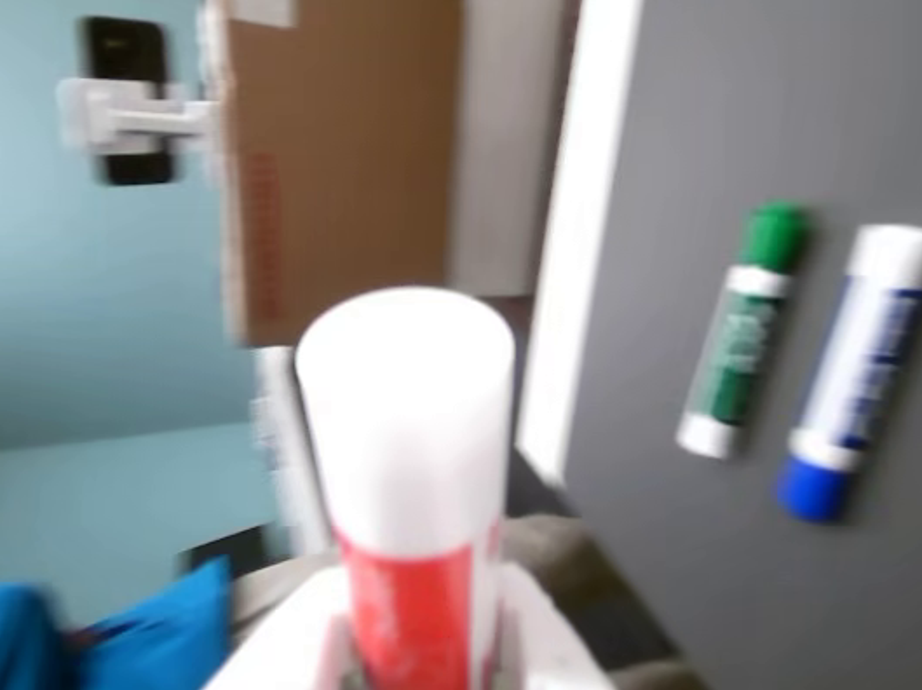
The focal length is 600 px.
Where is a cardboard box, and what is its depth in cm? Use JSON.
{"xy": [335, 18], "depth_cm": 57.3}
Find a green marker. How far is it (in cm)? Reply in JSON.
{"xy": [753, 293], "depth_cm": 25.2}
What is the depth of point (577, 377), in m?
0.409
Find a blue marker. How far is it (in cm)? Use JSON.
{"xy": [893, 258], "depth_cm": 19.7}
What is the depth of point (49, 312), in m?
2.448
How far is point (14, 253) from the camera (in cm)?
232.1
